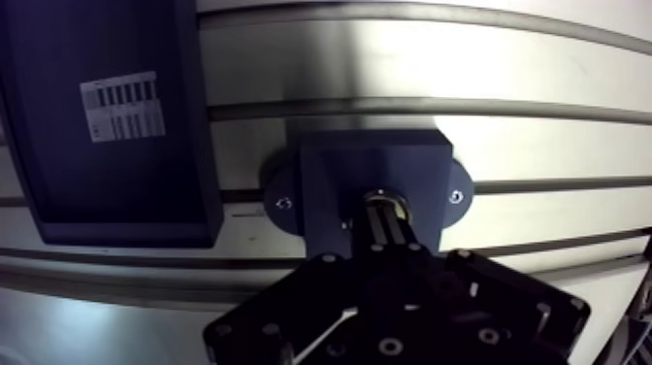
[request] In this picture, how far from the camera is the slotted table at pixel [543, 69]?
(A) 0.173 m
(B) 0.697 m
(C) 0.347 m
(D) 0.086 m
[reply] (A)
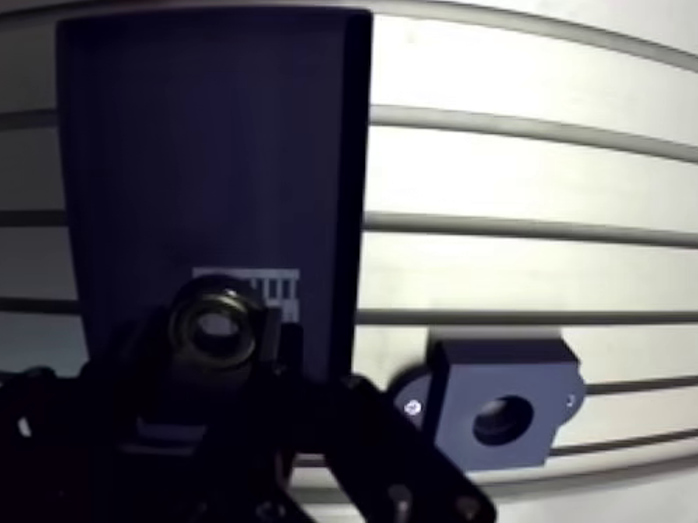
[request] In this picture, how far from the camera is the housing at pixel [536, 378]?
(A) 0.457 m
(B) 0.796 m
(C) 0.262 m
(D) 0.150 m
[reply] (C)
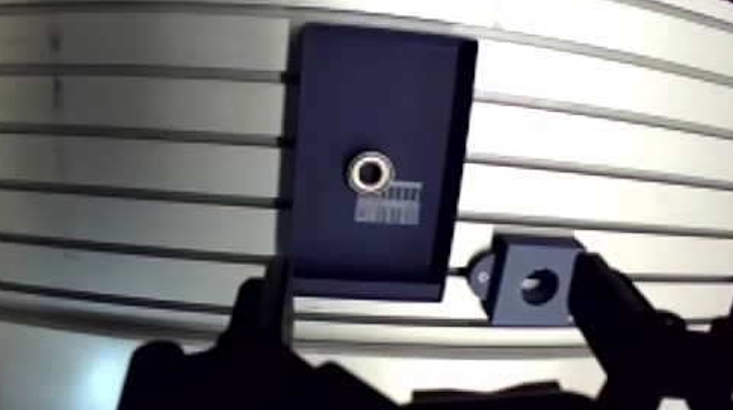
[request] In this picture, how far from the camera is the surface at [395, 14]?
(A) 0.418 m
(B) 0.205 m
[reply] (A)
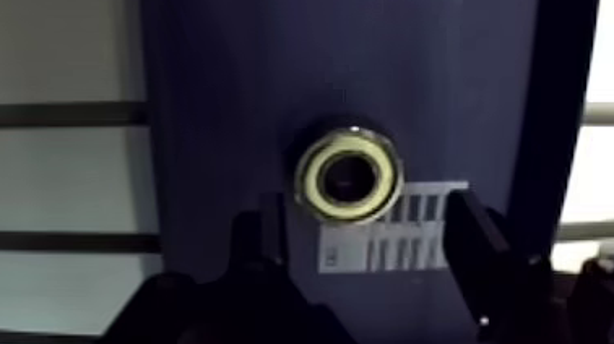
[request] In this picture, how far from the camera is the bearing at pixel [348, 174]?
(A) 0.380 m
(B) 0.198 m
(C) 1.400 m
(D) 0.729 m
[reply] (B)
